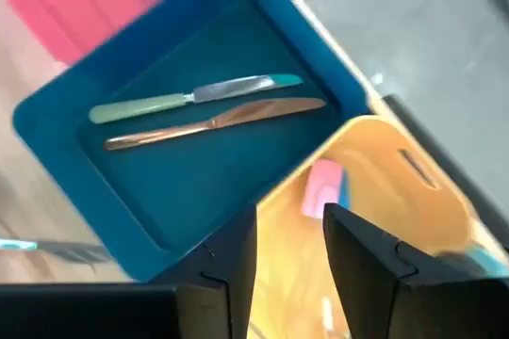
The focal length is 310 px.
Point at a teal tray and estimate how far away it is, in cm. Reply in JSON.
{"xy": [156, 193], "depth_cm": 32.0}
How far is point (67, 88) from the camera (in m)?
0.274
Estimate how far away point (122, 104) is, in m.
0.317
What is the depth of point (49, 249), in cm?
31.0
